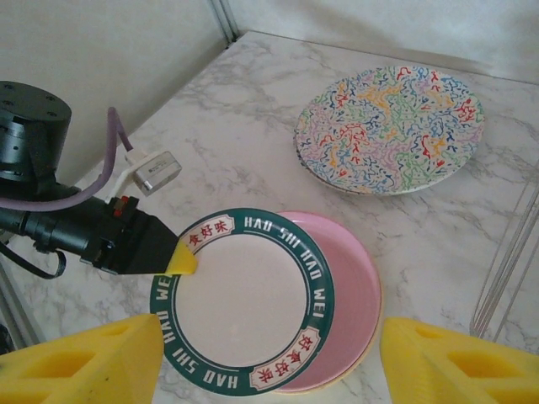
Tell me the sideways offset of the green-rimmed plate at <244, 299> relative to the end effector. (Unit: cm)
2.7 centimeters to the left

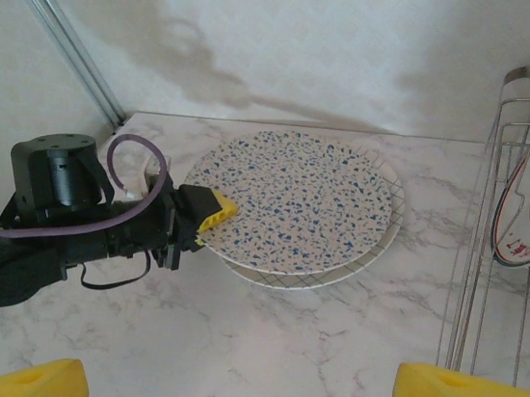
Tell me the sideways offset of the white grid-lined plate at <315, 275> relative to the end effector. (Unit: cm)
8.4 centimeters to the right

